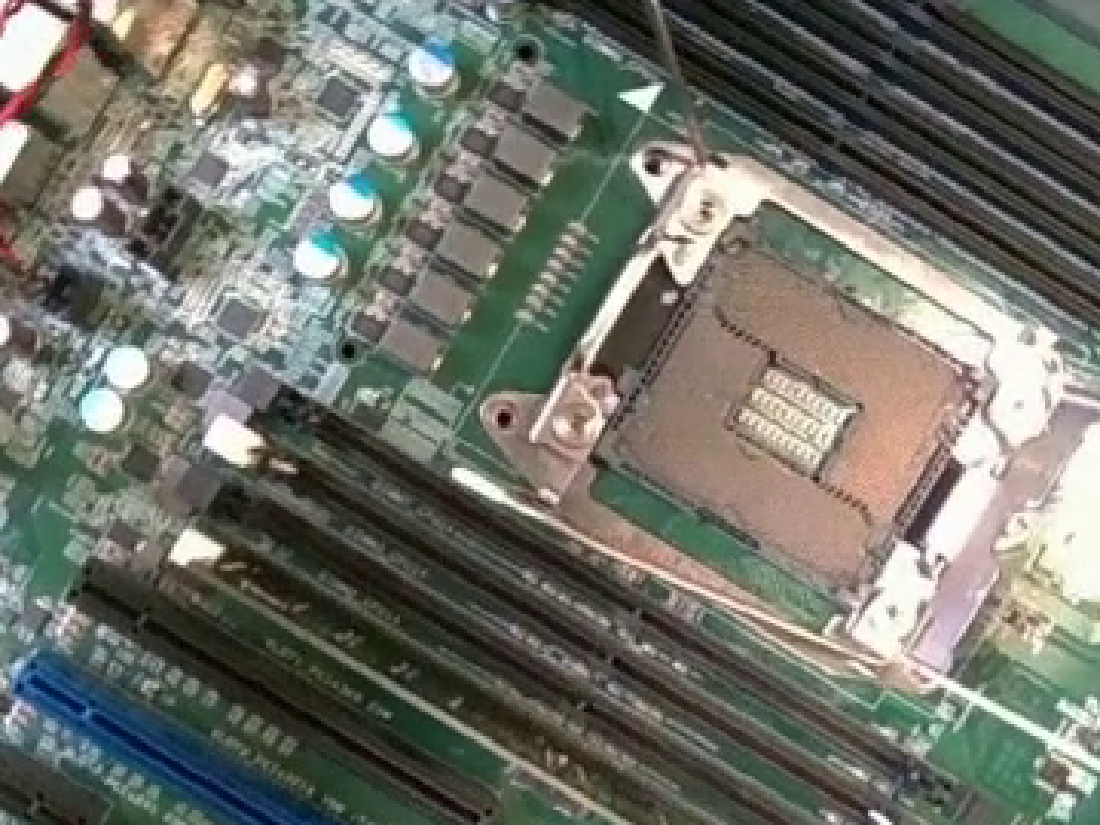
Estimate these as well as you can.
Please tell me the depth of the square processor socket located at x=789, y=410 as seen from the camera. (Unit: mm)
229 mm

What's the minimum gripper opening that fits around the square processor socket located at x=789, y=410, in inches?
2.3 in

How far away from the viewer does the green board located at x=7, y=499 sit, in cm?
23.3 cm

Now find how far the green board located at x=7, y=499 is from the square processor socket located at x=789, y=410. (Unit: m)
0.152 m

